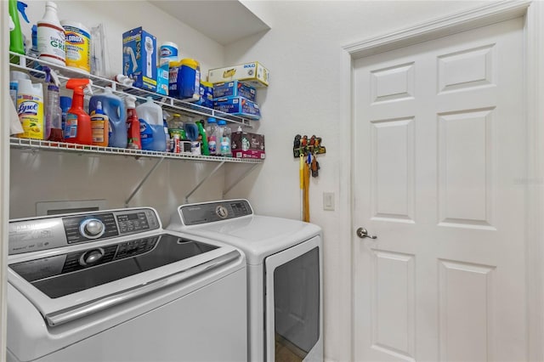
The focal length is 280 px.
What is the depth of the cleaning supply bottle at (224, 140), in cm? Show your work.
Endpoints: (223, 119), (226, 156)
True size ≈ 25.0 cm
Apparent size = sqrt((226 - 223)^2 + (156 - 119)^2) = 37 px
Distance from the camera = focal length * true size / apparent size = 280 * 25.0 / 37 = 189.2 cm
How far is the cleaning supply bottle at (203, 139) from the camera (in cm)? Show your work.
Endpoints: (200, 120), (206, 155)
True size ≈ 22.9 cm
Apparent size = sqrt((206 - 200)^2 + (155 - 120)^2) = 36 px
Distance from the camera = focal length * true size / apparent size = 280 * 22.9 / 36 = 178.1 cm
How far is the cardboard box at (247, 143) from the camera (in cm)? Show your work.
Endpoints: (230, 145), (264, 145)
True size ≈ 24.2 cm
Apparent size = 264 - 230 = 34 px
Distance from the camera = focal length * true size / apparent size = 280 * 24.2 / 34 = 199.3 cm
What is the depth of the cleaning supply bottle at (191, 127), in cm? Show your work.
Endpoints: (188, 117), (193, 141)
True size ≈ 15.6 cm
Apparent size = sqrt((193 - 188)^2 + (141 - 117)^2) = 25 px
Distance from the camera = focal length * true size / apparent size = 280 * 15.6 / 25 = 174.7 cm
